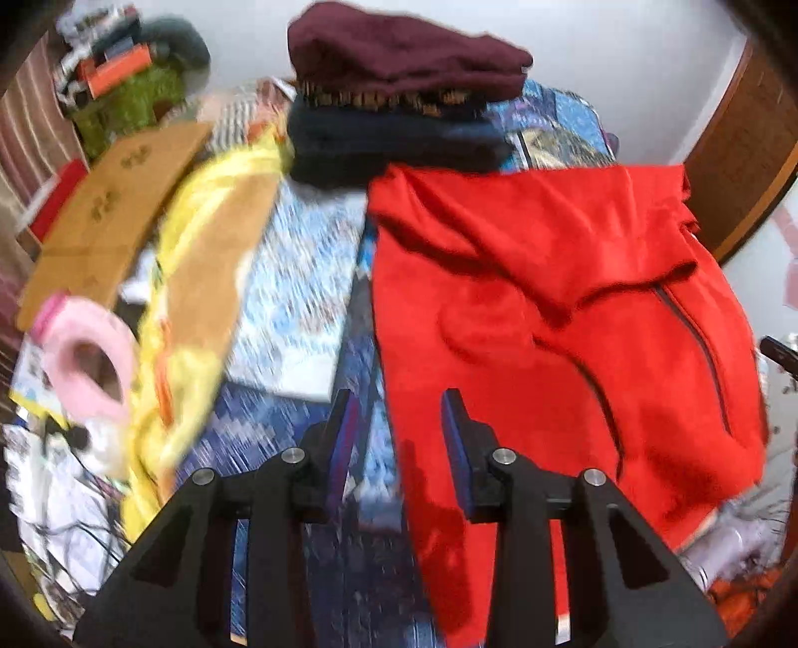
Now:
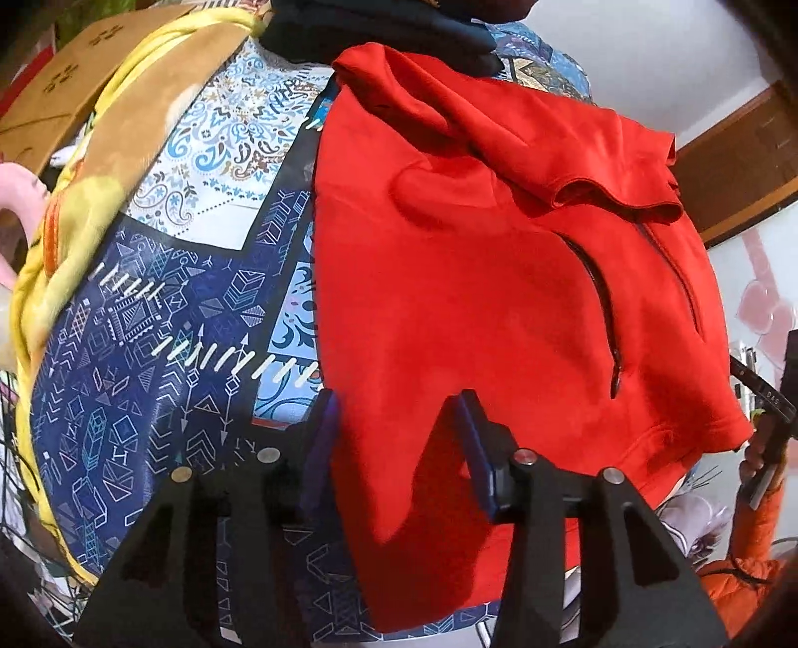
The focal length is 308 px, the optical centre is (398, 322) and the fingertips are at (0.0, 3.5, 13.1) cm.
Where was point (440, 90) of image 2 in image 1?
[462, 216]
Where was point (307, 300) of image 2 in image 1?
[387, 439]
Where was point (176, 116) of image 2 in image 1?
[245, 284]
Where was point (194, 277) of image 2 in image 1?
[297, 425]
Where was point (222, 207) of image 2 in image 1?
[304, 362]
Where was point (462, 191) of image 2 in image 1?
[497, 320]
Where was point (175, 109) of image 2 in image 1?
[242, 277]
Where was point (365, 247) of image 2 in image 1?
[426, 392]
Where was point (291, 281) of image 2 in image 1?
[373, 423]
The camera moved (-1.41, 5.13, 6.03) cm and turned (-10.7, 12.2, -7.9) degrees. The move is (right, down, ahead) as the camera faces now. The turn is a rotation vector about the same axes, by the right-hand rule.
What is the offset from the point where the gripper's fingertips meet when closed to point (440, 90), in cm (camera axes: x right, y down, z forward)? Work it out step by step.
Match in image 1: (462, 216)
Lens distortion: too large to triangulate
Estimated depth: about 20.5 cm
Right of the camera: about 3.6 cm
Down from the camera: about -19.7 cm
From the fingertips = (right, down, depth) - fingertips = (3.6, -19.7, 20.5) - (0.0, 3.5, 13.1) = (3.6, -23.2, 7.4) cm
Between the fingers? no
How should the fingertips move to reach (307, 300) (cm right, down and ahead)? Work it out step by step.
Match in image 1: (387, 439)
Lens distortion: too large to triangulate
Estimated depth: about 16.2 cm
Right of the camera = (x - centre x) * depth / focal length = (307 - 398) * 16.2 / 308 = -4.8 cm
Down from the camera = (y - centre y) * depth / focal length = (300 - 322) * 16.2 / 308 = -1.2 cm
From the fingertips = (right, down, depth) - fingertips = (-4.8, -1.2, 16.2) - (0.0, 3.5, 13.1) = (-4.8, -4.7, 3.1) cm
Between the fingers? no
